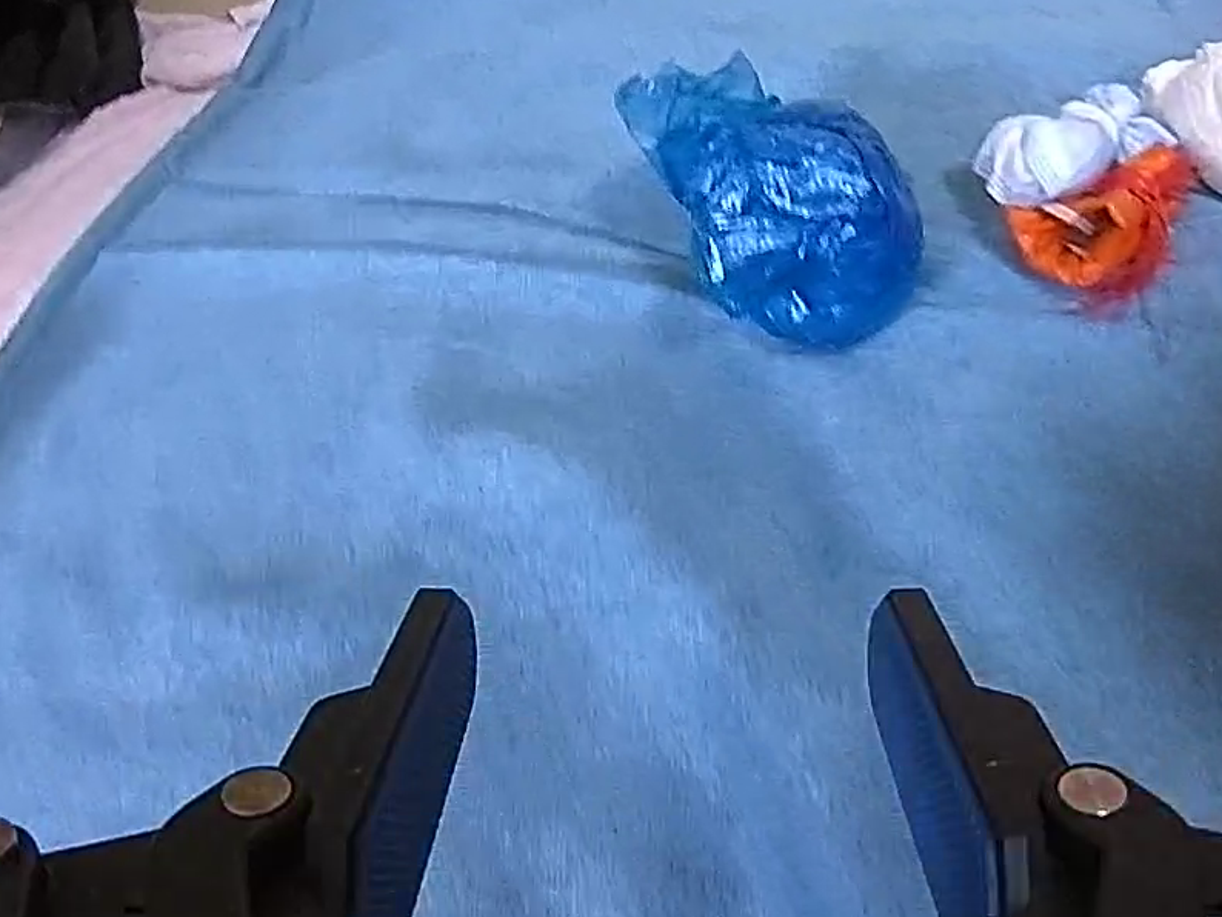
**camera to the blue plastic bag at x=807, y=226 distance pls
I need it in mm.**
249

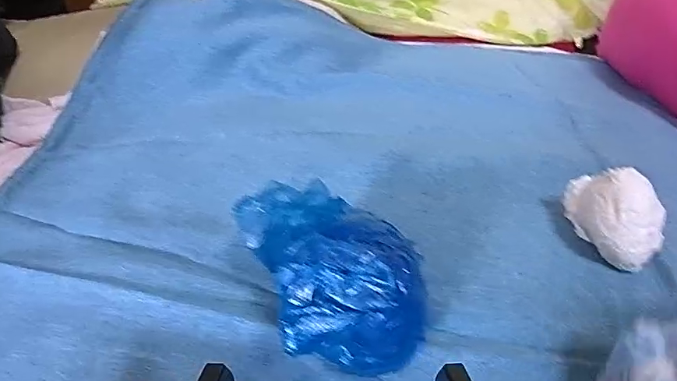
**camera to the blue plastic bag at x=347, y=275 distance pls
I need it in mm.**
193

